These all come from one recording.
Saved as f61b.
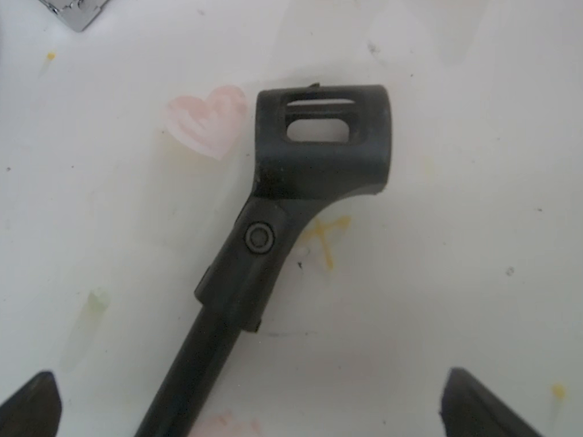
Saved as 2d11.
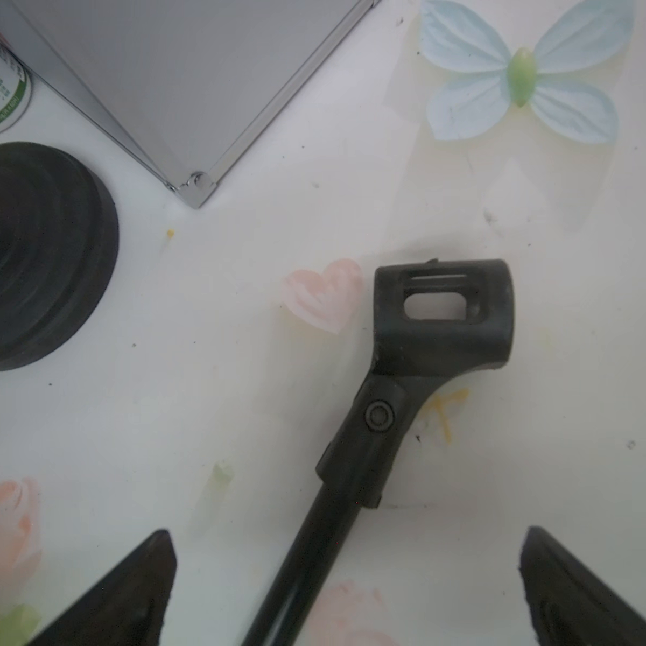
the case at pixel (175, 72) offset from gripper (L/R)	70 millimetres left
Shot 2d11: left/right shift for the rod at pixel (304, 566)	16 millimetres left
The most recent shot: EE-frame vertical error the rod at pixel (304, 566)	34 millimetres down
